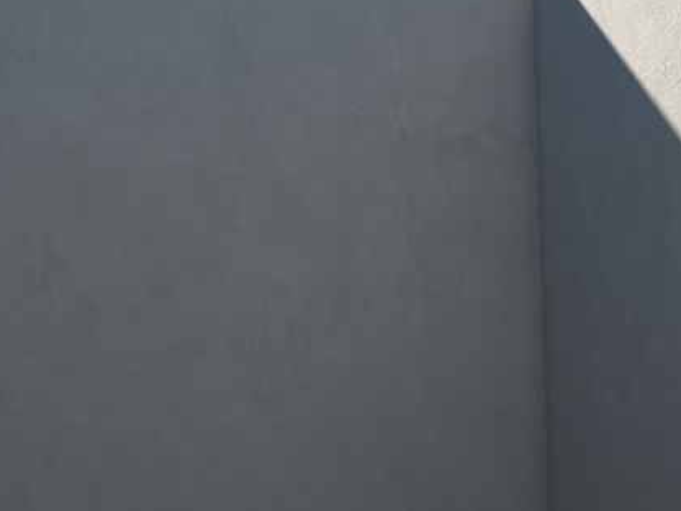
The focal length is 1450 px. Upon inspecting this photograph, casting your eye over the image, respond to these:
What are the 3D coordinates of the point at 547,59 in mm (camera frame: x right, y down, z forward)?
(820, -772, 5730)

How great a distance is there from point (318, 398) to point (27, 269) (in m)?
1.16

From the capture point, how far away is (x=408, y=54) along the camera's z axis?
18.8 ft

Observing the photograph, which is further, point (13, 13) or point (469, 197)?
point (469, 197)

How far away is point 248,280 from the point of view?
18.1 feet

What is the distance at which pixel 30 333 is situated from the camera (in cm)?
530

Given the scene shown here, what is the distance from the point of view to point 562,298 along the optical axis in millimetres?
5607

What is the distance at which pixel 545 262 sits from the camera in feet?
18.9

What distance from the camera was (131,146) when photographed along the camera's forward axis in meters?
5.43

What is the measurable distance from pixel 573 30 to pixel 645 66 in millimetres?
636

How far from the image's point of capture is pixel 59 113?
17.7 ft

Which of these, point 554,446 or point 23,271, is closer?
point 23,271

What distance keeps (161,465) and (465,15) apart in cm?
212

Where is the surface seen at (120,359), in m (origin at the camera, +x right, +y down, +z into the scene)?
(-0.80, 0.38, 5.37)

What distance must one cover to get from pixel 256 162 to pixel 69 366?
102cm

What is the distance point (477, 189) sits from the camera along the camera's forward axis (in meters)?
5.77

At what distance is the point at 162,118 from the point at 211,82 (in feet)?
0.76

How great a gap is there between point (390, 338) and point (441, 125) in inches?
34.0

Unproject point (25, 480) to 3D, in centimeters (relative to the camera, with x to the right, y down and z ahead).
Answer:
(-112, 81, 526)

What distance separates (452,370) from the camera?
18.7 ft

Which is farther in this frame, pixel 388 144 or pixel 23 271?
pixel 388 144
